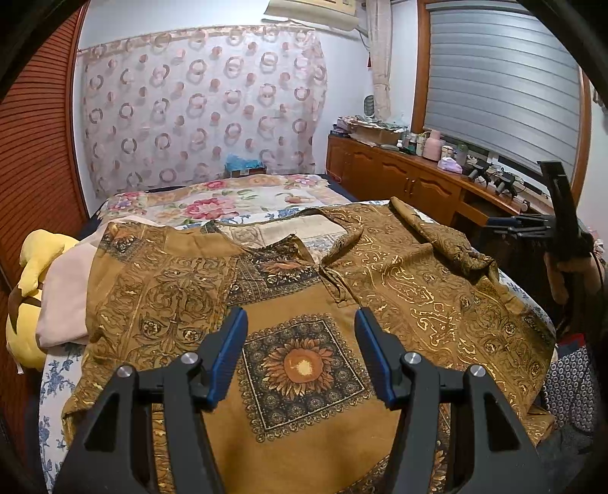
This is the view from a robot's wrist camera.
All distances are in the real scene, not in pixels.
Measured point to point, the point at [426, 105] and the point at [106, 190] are 2.95 meters apart.
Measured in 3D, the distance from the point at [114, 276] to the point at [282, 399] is 0.22 meters.
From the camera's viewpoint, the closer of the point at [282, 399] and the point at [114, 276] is the point at [282, 399].
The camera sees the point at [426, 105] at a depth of 1.53 meters.
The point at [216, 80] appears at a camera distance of 1.49 meters.
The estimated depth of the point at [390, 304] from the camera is 0.25 meters.
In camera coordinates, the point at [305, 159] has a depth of 2.19 meters.
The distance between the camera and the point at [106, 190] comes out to 1.52 meters.
